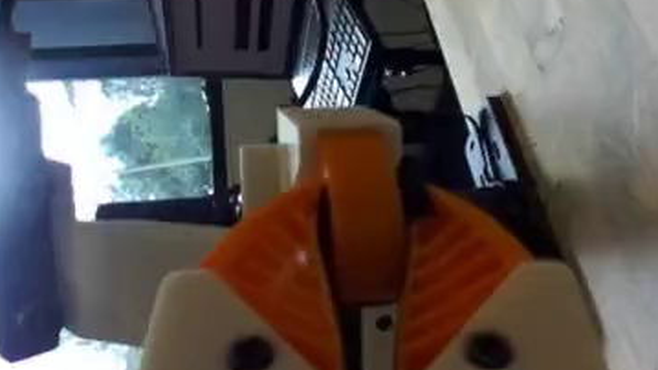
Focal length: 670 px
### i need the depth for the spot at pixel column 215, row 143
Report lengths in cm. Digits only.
344.7

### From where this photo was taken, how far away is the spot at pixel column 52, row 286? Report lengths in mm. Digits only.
305

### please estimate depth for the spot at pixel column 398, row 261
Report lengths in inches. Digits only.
6.0

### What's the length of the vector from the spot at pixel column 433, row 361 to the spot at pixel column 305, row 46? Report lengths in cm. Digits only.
123.7

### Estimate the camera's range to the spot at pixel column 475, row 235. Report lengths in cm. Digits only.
14.4

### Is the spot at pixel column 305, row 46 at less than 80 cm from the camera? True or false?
false

